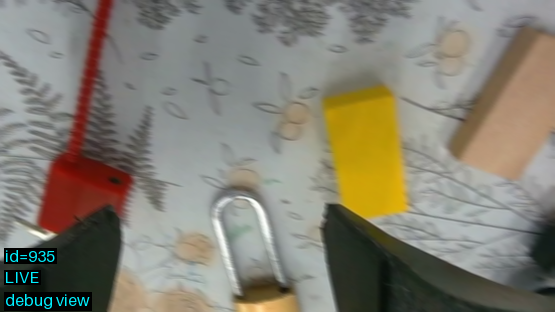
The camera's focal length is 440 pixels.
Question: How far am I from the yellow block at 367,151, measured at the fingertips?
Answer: About 6 centimetres.

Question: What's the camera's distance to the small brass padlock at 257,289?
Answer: About 21 centimetres.

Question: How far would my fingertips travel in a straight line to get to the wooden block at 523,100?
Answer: About 11 centimetres.

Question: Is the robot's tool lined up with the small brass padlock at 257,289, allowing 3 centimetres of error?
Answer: No.

